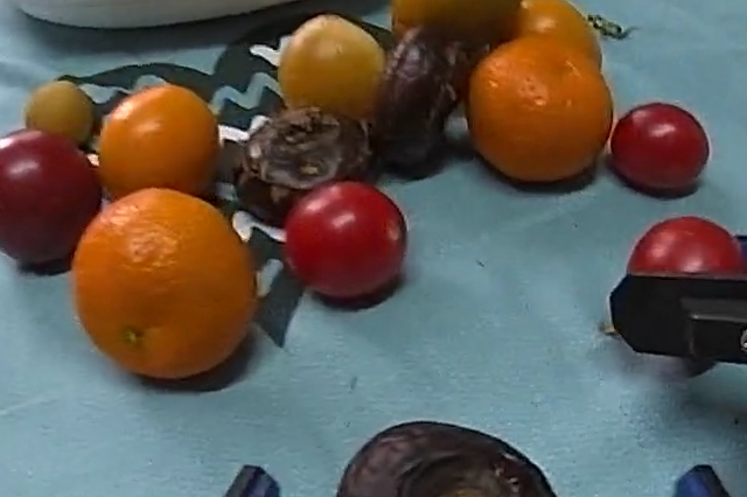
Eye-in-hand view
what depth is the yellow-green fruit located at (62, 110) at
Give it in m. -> 0.21 m
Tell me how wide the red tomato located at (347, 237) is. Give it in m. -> 0.03 m
